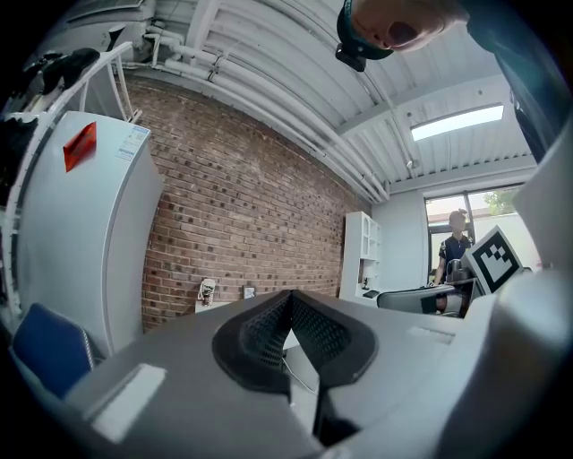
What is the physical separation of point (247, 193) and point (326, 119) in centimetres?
137.9

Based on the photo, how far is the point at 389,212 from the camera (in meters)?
2.39

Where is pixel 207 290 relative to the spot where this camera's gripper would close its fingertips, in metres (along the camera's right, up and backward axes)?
(-0.528, -0.358, -0.651)

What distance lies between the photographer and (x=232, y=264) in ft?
3.23

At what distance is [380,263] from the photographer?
224.0 cm

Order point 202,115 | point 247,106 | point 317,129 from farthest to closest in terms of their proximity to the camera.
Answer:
point 317,129 → point 247,106 → point 202,115

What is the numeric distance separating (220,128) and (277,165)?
64.7 cm

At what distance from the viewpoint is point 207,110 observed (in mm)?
892

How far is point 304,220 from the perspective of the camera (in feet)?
4.82

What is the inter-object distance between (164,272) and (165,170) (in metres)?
0.71

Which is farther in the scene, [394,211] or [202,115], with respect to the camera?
[394,211]

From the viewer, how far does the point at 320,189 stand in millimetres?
1685

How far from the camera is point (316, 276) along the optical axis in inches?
59.95

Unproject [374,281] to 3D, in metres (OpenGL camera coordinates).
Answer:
(1.504, -0.932, -2.005)

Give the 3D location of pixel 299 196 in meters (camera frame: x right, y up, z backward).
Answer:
(0.134, 0.329, -1.453)

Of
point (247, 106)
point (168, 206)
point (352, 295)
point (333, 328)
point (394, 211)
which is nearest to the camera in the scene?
point (333, 328)

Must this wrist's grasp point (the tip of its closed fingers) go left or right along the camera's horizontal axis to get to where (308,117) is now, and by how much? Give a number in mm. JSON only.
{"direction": "right", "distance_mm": 197}

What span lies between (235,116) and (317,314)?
62.69 inches

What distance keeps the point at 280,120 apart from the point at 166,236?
1.43 meters

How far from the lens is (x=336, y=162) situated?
5.662ft

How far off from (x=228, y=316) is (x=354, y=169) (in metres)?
2.15

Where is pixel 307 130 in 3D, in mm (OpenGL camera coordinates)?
(214, 1014, -1240)

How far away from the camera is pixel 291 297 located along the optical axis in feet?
0.33

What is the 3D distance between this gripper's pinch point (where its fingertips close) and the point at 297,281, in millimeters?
1350

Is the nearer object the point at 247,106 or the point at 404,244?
the point at 247,106

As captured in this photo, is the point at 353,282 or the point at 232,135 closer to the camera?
the point at 232,135

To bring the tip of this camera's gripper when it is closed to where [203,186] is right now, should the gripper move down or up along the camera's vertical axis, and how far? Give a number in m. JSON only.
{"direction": "up", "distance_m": 0.358}
